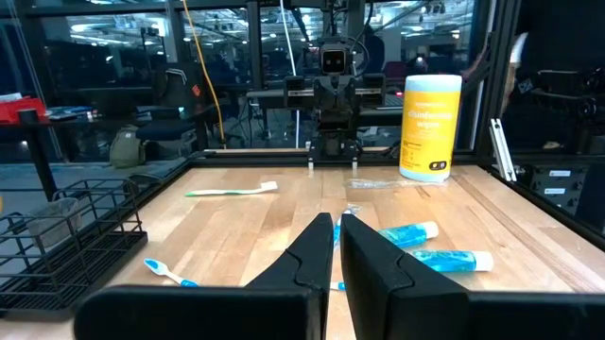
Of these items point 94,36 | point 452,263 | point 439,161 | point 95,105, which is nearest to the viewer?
point 452,263

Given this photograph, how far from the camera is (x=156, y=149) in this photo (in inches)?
137.97

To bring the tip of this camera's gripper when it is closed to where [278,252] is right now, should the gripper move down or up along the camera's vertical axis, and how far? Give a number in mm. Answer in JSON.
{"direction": "down", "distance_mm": 91}

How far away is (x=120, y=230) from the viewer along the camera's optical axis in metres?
0.479

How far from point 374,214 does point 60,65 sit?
4243 mm

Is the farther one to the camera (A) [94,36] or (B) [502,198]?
(A) [94,36]

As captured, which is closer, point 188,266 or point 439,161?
point 188,266

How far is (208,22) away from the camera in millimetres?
3316

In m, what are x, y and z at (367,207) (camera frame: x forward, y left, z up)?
(0.546, -0.110, -0.061)

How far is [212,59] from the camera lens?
3428mm

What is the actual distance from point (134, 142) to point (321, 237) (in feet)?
12.453

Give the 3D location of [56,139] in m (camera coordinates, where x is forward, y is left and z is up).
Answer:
(3.572, 2.943, 0.398)

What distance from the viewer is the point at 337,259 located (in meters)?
0.101

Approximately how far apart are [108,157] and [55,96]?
2.846ft

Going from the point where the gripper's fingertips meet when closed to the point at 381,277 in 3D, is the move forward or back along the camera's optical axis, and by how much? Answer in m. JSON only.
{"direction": "back", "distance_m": 0.047}

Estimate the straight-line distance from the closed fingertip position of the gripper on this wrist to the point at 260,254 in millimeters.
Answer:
332

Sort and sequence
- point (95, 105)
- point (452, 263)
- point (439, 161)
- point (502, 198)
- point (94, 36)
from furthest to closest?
1. point (94, 36)
2. point (95, 105)
3. point (439, 161)
4. point (502, 198)
5. point (452, 263)

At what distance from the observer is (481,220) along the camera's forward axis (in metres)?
0.490

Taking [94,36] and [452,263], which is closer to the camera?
[452,263]

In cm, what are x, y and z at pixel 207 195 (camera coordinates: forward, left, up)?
(61.8, 19.8, -4.5)

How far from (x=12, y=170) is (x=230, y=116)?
8.298ft

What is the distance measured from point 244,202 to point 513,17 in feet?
2.192

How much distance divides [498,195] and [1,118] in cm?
279.7

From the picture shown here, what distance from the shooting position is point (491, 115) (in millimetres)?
698

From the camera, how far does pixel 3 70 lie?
3.376 meters

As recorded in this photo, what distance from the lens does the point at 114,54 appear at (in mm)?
3370

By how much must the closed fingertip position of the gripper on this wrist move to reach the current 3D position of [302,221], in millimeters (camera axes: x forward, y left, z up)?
(395, 14, -61)
